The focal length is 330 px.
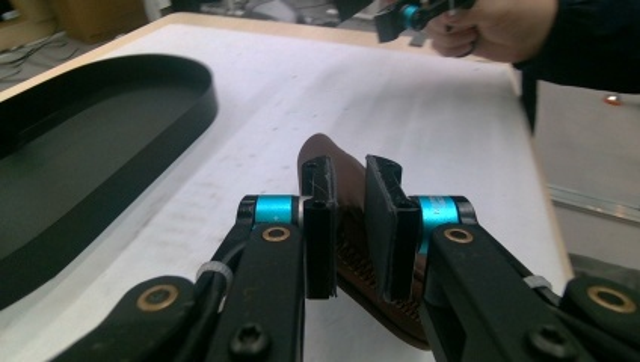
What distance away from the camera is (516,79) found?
0.388 metres

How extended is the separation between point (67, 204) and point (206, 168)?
9.8 cm

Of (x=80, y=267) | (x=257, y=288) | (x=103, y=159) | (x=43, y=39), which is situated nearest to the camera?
(x=257, y=288)

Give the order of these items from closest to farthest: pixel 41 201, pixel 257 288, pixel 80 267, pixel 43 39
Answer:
pixel 257 288
pixel 80 267
pixel 41 201
pixel 43 39

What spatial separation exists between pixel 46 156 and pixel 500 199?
0.362 metres

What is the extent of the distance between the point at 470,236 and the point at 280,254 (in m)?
0.042

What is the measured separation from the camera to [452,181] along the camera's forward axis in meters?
0.254

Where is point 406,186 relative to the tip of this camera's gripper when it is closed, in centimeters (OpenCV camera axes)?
(5.6, 0.2, 13.8)

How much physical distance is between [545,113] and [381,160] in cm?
174.3

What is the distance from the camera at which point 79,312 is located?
0.570 feet

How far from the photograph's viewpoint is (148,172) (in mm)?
242

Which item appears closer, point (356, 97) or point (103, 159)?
point (103, 159)

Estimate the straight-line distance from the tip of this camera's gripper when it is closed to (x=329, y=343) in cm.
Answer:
9.6

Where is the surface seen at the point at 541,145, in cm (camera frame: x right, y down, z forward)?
(89.5, -14.3, 131.8)

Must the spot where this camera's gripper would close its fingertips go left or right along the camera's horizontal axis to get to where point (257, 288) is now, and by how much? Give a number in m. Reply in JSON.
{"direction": "left", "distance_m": 0.021}

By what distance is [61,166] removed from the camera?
0.260 m

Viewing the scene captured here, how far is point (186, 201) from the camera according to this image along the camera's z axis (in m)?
0.235

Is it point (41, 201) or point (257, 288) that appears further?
point (41, 201)

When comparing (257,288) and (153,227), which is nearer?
(257,288)

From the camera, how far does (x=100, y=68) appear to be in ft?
1.108

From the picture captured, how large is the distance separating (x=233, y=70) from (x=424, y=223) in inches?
14.47

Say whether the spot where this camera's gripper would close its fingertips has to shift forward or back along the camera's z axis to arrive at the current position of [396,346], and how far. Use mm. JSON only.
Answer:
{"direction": "forward", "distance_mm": 52}

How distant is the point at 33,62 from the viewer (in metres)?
1.892

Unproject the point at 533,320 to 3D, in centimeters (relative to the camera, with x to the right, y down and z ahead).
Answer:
(3.3, 2.2, 5.1)

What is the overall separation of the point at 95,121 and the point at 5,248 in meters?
0.146

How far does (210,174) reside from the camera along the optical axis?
25.6 cm

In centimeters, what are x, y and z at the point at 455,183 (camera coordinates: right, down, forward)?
(10.4, 0.2, 25.3)
